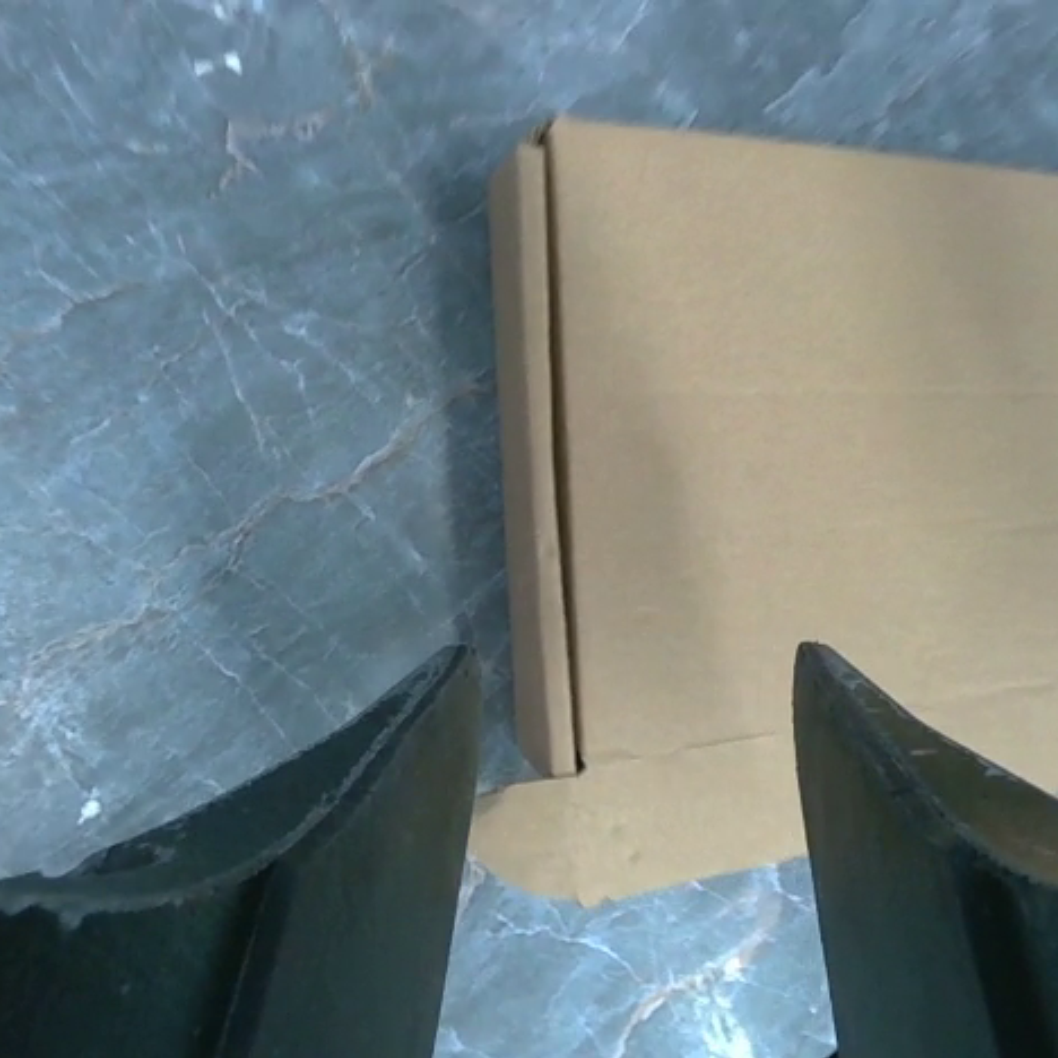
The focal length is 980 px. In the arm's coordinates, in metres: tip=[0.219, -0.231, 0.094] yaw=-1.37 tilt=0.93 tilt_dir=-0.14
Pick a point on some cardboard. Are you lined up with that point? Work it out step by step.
Cardboard: pixel (853, 356)
Spot straight below the gripper: (521, 630)
Gap right in the image ≈ 0.079 m
Gap up in the image ≈ 0.061 m
Image right, in the arm's axes = (cos(yaw), sin(yaw)) = (cos(-1.37), sin(-1.37)) = (0.199, -0.980)
Image up, in the arm's axes = (-sin(yaw), cos(yaw)) = (0.980, 0.199)
Move = gap right × image right + gap up × image up = 0.079 × (0.199, -0.980) + 0.061 × (0.980, 0.199) = (0.076, -0.065) m
New position = tip + move = (0.219, -0.231) + (0.076, -0.065) = (0.295, -0.296) m
Length of the move = √(0.076² + (-0.065)²) = 0.100 m
Lined up (within 0.02 m)? 0.100 ≥ 0.02, so no
